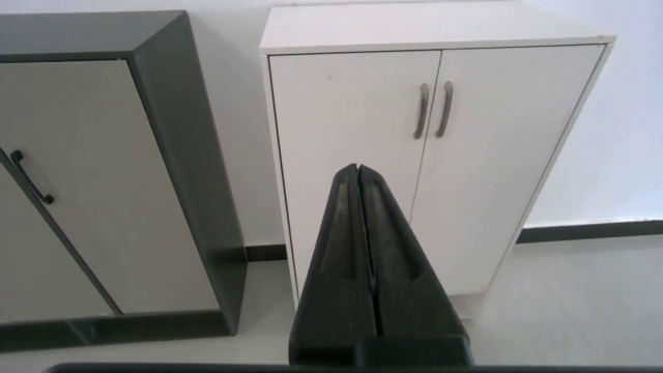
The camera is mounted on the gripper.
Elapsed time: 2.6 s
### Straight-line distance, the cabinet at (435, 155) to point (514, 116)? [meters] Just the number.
0.142

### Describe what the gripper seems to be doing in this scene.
Facing cupboards, holding nothing visible

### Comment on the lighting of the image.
Bright and fairly even

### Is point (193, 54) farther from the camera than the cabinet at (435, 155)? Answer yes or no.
Yes

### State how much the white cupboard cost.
The photo doesn't show what the white cupboard cost, so I can't tell.

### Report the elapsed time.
2.6 s

